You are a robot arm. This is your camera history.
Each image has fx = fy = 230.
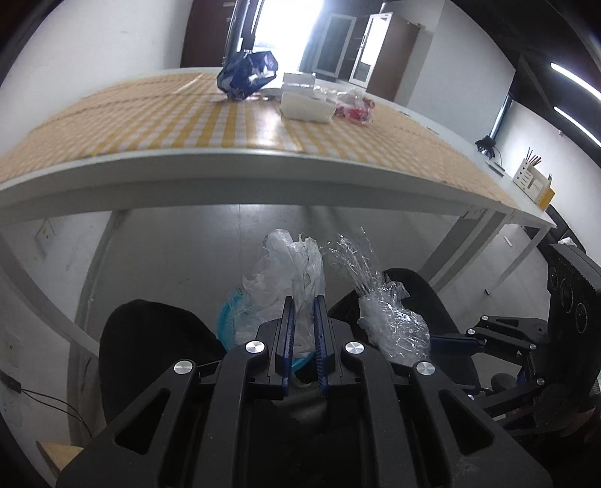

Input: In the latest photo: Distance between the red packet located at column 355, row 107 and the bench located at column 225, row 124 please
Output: 10.0 inches
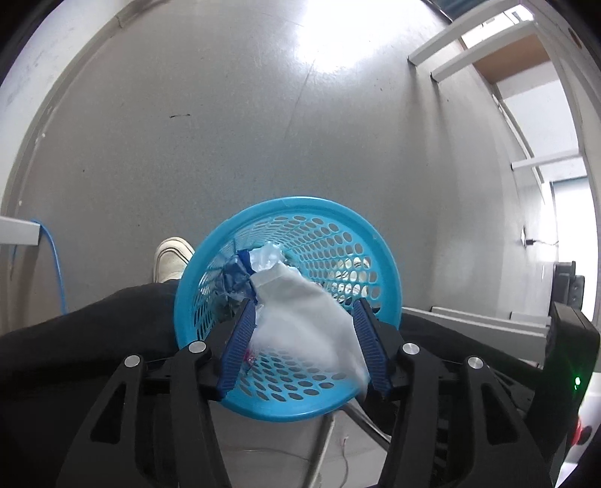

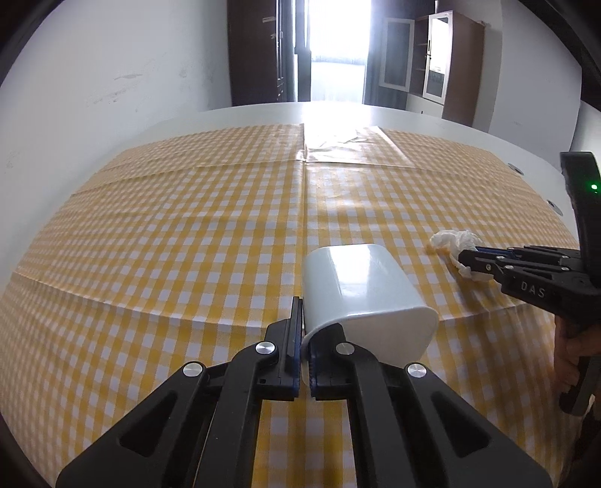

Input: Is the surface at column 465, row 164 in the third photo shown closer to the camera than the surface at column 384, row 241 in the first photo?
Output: Yes
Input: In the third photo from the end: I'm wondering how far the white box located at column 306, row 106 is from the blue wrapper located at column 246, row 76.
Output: 4.4 inches
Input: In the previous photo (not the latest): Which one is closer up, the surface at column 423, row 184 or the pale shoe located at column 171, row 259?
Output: The pale shoe located at column 171, row 259
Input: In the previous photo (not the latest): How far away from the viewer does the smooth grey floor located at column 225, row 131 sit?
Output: 17.4 inches
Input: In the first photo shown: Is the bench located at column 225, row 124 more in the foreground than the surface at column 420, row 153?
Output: Yes
